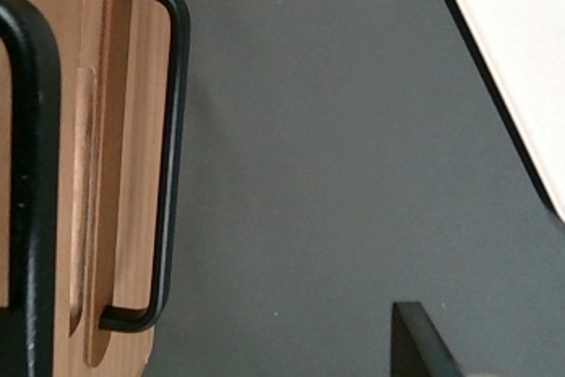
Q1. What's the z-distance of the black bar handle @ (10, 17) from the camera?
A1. 0.132 m

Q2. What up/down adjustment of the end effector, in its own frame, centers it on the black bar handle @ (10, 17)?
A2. Up by 0.073 m

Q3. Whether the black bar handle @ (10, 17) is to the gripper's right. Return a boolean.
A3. False

